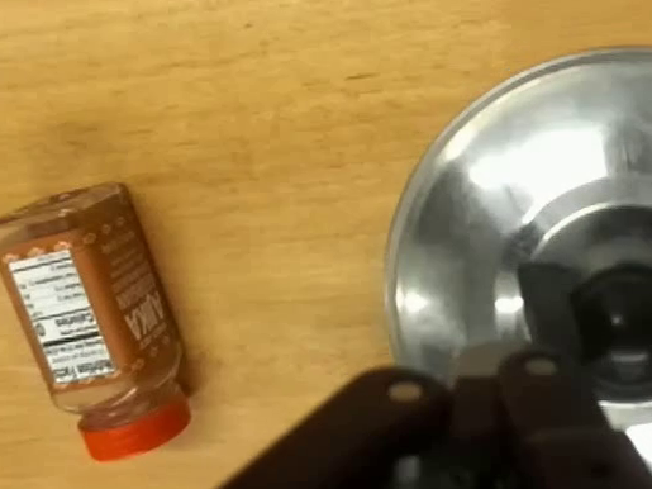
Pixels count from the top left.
> How far does the spot at 357,210 lie from the point of view of this shot? (in m) Just the number.
0.383
> How much farther from the viewer is the spot at 470,27 than the spot at 519,104? (in m) Just the number.
0.172
> camera to the spot at 613,440 distance pls
(in m) Just the number.
0.100
> What's the z-distance of the spot at 452,408 from the camera? (in m) Just the number.
0.123
> Need depth of the spot at 276,397 from the camera. (in m) Just the number.
0.421
> I'm checking: the spot at 627,133 further than 0.4 m from the camera?
no
> For the log: distance between the spot at 276,397 and the spot at 627,133? (in m) Just the number.
0.277
